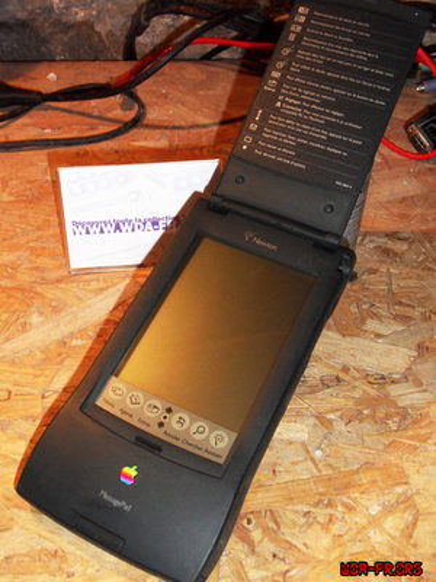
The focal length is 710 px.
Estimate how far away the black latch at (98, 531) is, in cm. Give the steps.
Endpoints: (74, 521), (122, 548)
Physical span ≈ 2.6 cm
Span in pixels = √((122 − 74)² + (548 − 521)²) = 55 px
Distance = focal length × physical span ÷ span in pixels = 710 × 2.6 ÷ 55 = 33.6 cm
